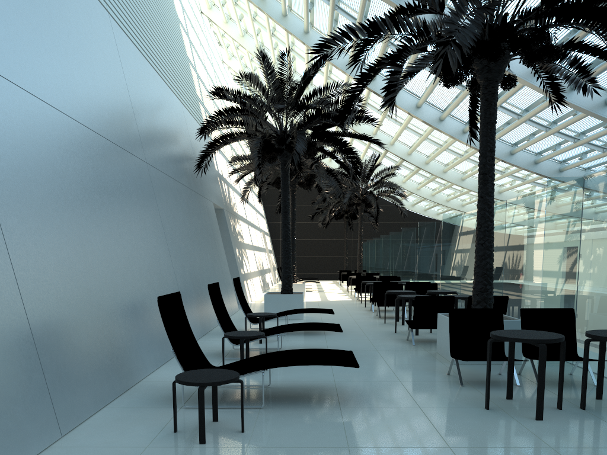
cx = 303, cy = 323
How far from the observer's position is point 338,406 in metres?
5.38

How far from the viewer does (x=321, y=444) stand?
4265 mm

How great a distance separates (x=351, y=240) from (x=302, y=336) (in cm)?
2851

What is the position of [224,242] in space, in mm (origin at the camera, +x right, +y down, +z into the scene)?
(-2653, -2717, 17323)

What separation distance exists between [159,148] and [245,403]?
22.2ft

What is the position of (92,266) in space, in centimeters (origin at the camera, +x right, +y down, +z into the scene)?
(-238, -64, 584)

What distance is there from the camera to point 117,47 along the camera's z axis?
8.81m

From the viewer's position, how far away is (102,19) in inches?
328

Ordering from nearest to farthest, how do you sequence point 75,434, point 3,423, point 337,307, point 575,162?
point 3,423, point 75,434, point 337,307, point 575,162

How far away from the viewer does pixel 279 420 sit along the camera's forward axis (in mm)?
4897

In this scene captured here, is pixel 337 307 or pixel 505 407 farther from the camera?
pixel 337 307

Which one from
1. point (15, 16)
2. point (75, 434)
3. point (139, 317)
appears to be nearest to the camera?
point (75, 434)

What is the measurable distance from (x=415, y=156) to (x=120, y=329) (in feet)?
70.9

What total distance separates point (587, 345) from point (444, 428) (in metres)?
1.79

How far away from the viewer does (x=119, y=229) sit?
22.8 feet

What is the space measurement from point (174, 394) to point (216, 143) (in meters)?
9.81

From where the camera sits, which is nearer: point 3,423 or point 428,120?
point 3,423

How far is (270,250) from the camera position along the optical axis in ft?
113

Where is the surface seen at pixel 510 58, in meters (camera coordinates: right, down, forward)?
(3.00, -3.83, 7.47)

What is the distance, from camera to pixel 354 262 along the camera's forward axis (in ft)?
125

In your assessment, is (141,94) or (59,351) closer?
(59,351)

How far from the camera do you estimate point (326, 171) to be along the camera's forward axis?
18.5 metres

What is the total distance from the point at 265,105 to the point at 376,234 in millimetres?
24965
